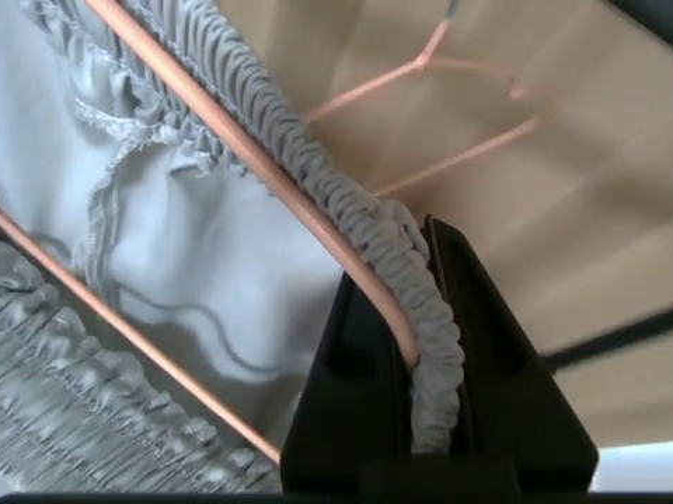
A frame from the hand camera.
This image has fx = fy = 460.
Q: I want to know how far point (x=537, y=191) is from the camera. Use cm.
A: 61 cm.
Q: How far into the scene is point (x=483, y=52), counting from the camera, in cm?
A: 48 cm.
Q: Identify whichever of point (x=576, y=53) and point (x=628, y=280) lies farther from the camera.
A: Point (x=628, y=280).
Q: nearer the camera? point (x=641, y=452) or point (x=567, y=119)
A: Point (x=567, y=119).
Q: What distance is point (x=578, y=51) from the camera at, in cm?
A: 44 cm.
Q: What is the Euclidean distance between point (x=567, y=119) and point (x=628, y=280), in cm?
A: 37 cm.
